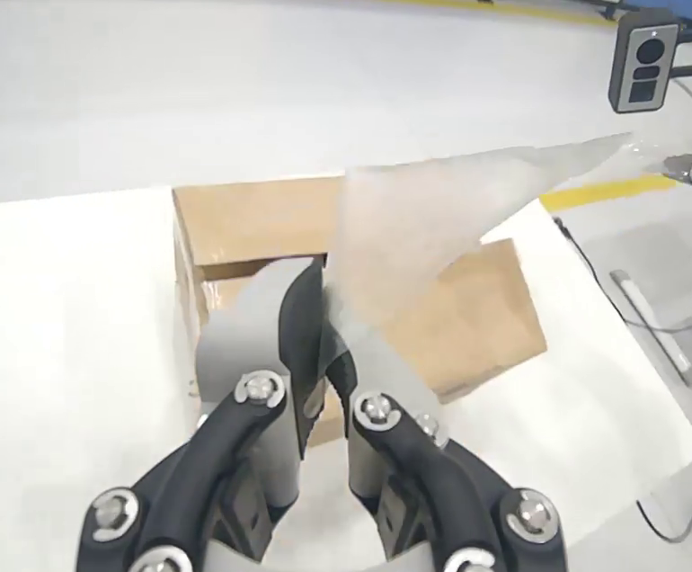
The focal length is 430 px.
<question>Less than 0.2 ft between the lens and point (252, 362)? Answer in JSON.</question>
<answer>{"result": false}</answer>
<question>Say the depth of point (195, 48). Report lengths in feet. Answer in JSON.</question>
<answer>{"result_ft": 5.7}</answer>
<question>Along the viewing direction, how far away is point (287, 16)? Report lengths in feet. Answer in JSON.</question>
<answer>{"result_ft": 6.7}</answer>
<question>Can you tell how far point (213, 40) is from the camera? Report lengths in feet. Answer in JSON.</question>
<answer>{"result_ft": 5.9}</answer>
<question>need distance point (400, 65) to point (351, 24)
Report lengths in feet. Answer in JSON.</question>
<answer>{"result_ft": 1.1}</answer>
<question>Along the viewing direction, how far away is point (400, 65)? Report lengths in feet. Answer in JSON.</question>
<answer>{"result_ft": 6.9}</answer>
